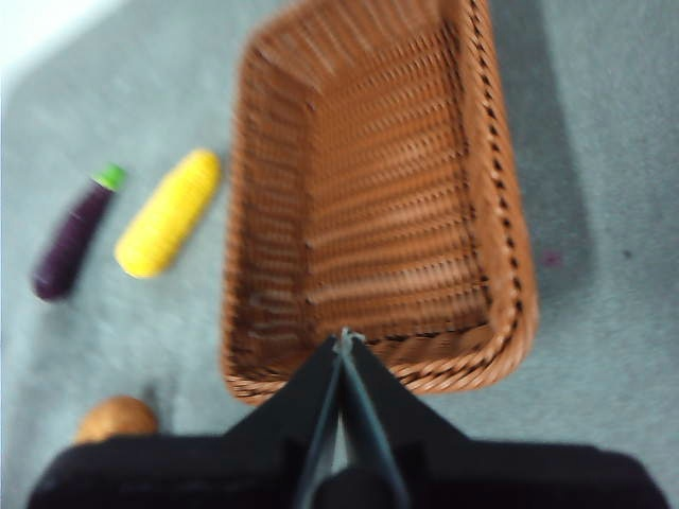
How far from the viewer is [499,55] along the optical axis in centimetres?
32.7

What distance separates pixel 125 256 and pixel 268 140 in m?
0.188

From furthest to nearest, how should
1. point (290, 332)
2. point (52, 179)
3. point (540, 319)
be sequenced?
point (52, 179) > point (290, 332) > point (540, 319)

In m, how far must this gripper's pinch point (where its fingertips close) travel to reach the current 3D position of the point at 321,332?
0.208

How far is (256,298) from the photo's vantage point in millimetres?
315

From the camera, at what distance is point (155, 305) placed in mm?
460

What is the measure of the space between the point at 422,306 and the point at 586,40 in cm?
19.4

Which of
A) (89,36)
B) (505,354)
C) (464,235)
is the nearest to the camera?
(505,354)

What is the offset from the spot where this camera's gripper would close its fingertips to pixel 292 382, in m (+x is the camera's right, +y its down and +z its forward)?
(-0.012, -0.003, -0.025)

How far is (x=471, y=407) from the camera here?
27.4 centimetres

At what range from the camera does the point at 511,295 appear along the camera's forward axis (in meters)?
0.215

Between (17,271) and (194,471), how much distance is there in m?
0.727

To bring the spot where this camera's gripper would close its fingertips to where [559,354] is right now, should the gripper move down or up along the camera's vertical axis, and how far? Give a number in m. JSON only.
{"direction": "down", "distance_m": 0.025}

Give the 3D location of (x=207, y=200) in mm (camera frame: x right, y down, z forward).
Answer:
(-133, -49, 453)

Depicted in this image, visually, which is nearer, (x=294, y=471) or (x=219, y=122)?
(x=294, y=471)

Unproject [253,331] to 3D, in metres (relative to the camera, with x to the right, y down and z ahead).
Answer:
(-0.061, 0.050, 0.307)

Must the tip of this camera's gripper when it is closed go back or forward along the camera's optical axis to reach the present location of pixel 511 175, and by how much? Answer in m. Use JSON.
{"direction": "forward", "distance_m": 0.110}

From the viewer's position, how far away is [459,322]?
0.921 feet

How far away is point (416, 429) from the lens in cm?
8.2

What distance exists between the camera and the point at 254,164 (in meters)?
0.340

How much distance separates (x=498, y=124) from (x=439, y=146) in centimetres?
7.5

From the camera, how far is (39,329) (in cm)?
56.7

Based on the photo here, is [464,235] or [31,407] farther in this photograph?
[31,407]

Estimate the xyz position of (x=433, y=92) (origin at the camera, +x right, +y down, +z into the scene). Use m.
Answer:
(0.059, -0.110, 0.330)

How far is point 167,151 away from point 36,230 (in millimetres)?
266

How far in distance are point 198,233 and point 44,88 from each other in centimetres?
54.8

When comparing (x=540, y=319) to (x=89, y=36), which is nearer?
(x=540, y=319)
